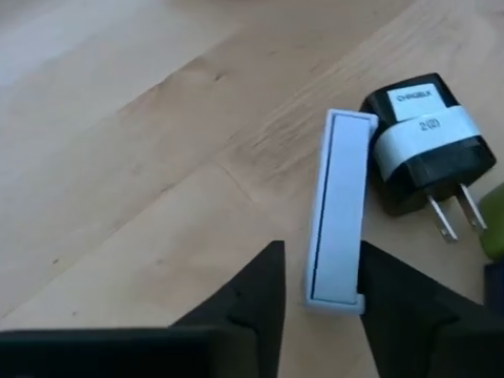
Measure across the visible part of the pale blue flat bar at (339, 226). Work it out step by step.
Actual size ~ 5.9 cm
Opposite edges: (333, 309), (348, 111)
Size in the image = sqrt((348 - 333)**2 + (309 - 111)**2) = 199 px
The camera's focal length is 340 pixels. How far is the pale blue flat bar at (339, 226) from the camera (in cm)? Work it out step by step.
Depth = focal length * actual size / size in the image = 340 * 5.9 / 199 = 10.1 cm
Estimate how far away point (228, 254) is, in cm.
12.8
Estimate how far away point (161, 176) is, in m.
0.140
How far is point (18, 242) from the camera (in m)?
0.131
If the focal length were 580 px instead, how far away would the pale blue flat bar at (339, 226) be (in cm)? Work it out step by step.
Depth = focal length * actual size / size in the image = 580 * 5.9 / 199 = 17.2 cm
